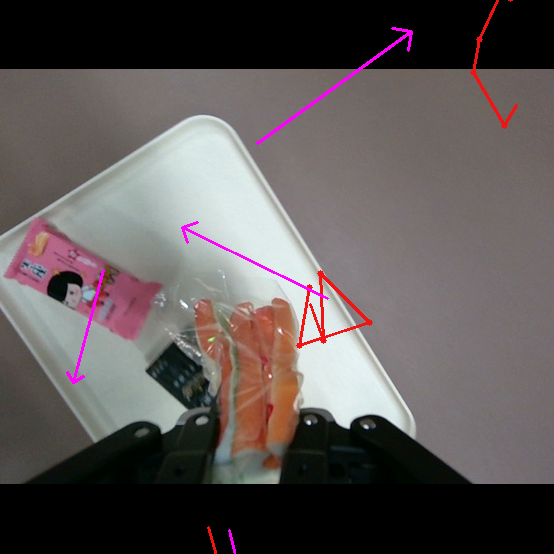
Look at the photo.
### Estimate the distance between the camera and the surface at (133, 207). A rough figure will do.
12 inches

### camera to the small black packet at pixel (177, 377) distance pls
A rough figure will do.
11 inches

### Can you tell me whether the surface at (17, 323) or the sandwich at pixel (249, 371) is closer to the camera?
the sandwich at pixel (249, 371)

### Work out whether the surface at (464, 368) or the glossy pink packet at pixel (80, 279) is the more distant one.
the surface at (464, 368)

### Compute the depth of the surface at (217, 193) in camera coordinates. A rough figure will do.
12 inches

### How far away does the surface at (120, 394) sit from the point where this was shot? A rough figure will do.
13 inches

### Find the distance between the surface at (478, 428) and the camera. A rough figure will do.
13 inches

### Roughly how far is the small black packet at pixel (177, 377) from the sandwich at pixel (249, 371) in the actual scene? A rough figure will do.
8 inches

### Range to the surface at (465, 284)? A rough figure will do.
13 inches

